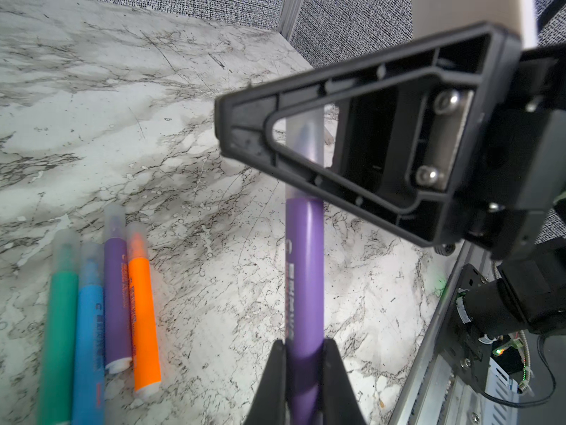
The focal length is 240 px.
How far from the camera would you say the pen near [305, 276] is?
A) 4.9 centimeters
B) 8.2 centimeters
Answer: B
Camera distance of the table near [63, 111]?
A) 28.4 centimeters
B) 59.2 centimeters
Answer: A
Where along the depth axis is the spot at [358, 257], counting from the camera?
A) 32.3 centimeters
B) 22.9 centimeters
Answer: A
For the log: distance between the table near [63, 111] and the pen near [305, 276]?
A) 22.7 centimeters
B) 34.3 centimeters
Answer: B
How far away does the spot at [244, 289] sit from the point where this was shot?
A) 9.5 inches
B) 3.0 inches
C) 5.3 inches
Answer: A
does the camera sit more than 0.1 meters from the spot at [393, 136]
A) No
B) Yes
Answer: A
